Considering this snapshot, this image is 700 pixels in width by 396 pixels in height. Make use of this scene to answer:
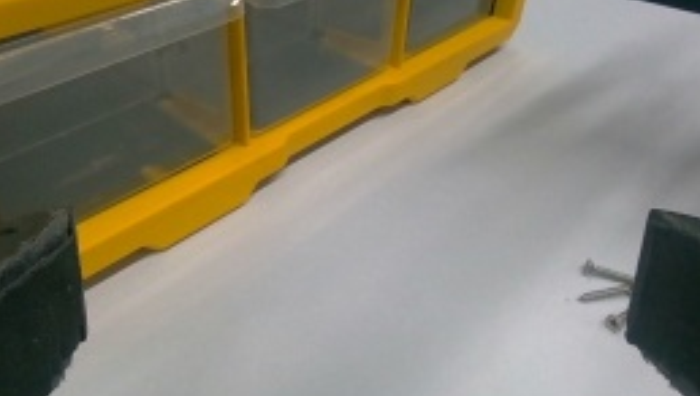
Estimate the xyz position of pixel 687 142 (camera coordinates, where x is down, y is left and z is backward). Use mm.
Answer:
(-32, -192, -351)

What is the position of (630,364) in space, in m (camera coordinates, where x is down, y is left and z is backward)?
(0.062, -0.104, -0.227)

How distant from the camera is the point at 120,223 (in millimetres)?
234

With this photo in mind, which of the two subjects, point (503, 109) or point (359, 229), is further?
point (503, 109)

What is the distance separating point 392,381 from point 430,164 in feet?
0.46

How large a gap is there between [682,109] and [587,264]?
0.576 ft

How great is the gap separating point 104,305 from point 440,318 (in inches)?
5.29

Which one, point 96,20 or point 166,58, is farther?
point 166,58

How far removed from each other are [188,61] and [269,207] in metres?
0.08

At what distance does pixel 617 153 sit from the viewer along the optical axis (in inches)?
13.35

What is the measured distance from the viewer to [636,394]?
0.710ft

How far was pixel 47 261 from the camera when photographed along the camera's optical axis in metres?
0.08

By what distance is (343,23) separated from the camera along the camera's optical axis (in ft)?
0.99

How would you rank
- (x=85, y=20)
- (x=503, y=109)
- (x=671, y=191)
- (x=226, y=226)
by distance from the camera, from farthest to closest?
1. (x=503, y=109)
2. (x=671, y=191)
3. (x=226, y=226)
4. (x=85, y=20)

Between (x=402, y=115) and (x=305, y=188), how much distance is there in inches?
3.65

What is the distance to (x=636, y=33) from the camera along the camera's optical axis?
0.47 m

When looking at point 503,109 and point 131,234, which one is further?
point 503,109

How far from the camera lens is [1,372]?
66 mm

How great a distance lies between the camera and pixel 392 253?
10.40 inches

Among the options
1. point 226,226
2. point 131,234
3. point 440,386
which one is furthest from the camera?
point 226,226

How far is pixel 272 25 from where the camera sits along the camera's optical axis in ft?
0.86

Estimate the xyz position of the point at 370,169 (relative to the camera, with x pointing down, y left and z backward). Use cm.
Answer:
(-1.5, -1.0, -31.3)

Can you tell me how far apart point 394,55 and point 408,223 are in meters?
0.12
